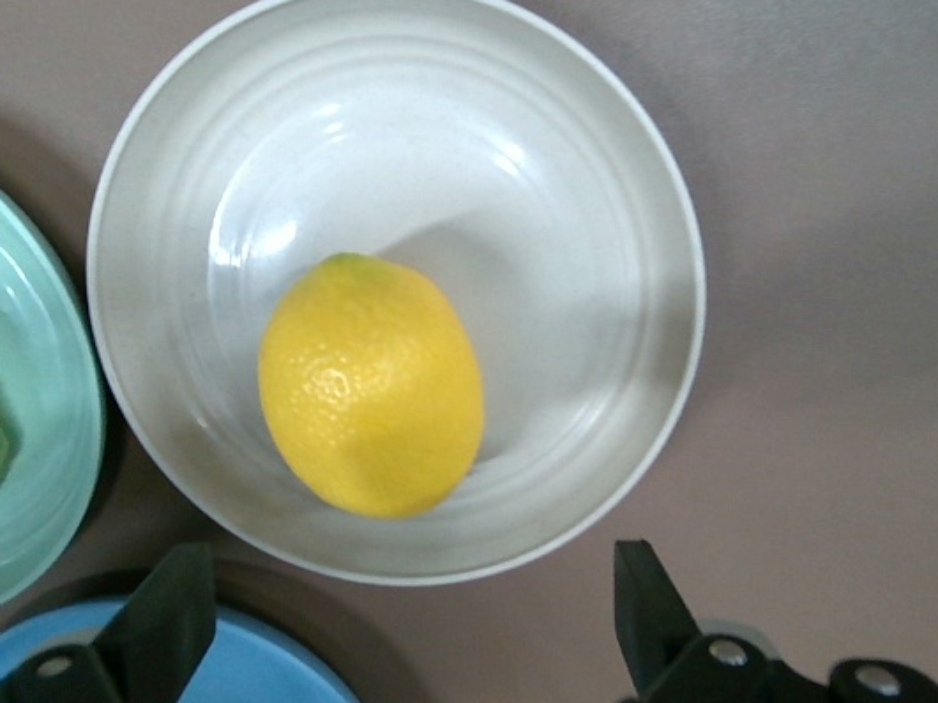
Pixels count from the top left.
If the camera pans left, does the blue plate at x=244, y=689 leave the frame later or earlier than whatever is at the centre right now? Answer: Later
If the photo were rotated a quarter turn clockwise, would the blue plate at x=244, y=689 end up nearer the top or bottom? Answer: Top
